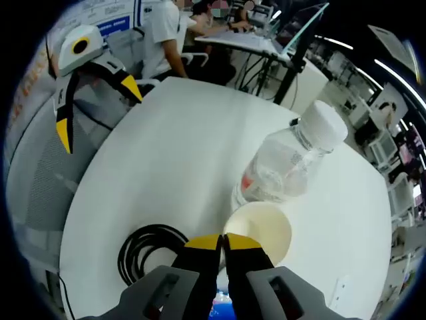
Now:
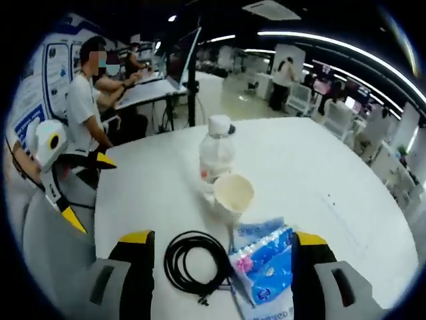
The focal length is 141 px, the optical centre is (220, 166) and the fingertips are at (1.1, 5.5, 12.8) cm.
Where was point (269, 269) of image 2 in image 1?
out of view
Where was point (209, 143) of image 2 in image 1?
[288, 142]
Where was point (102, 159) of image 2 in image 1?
[126, 84]
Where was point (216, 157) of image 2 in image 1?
[283, 171]
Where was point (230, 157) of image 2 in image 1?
[299, 189]
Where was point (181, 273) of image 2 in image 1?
[136, 262]
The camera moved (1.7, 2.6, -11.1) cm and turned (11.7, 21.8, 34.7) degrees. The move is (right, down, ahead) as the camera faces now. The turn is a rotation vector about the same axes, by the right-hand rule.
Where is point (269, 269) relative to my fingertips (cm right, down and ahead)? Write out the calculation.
In image 1: out of view, so can't triangulate
Depth by eye ≈ 17.2 cm
Right of the camera ≈ 8.0 cm
Down from the camera ≈ 16.4 cm
From the fingertips = (right, down, depth) − fingertips = (8.0, 16.4, 17.2) − (1.1, 5.5, 12.8) = (6.9, 10.9, 4.4) cm
Would closing now pinch that exact spot? no
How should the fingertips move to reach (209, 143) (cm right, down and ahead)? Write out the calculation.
In image 1: (288, 142)
Lens distortion: too large to triangulate
Depth by eye ≈ 21.4 cm
Right of the camera = (x − centre x) × depth / focal length = (209 − 220) × 21.4 / 141 = -1.7 cm
Down from the camera = (y − centre y) × depth / focal length = (143 − 166) × 21.4 / 141 = -3.5 cm
From the fingertips = (right, down, depth) − fingertips = (-1.7, -3.5, 21.4) − (1.1, 5.5, 12.8) = (-2.8, -9.0, 8.6) cm
Would closing now pinch that exact spot? no
